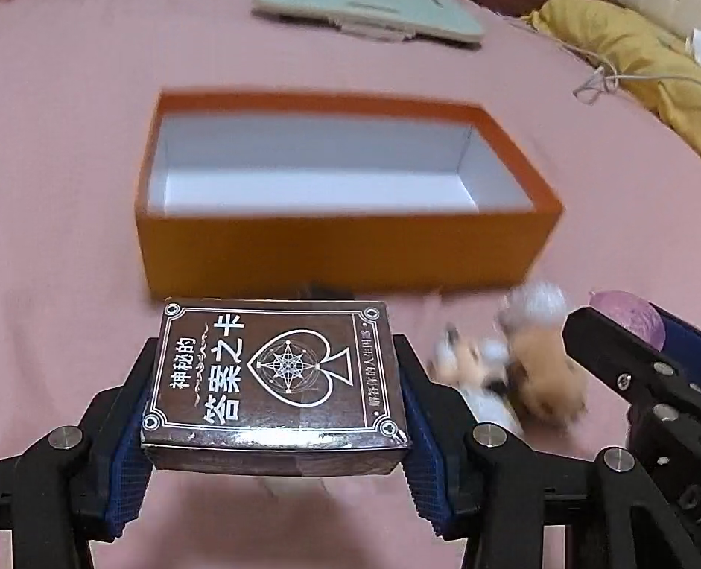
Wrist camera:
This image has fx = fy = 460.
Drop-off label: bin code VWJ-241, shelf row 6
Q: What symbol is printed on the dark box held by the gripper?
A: It has a white spade outline with a star-like geometric design inside.
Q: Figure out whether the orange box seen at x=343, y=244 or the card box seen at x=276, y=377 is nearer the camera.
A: The card box, I think.
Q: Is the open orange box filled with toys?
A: No, it looks empty.
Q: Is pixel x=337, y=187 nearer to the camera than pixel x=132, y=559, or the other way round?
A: Pixel x=132, y=559.
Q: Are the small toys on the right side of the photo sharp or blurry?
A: Blurry
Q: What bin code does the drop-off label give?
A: VWJ-241
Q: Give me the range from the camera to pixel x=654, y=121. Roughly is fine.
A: 24 inches.
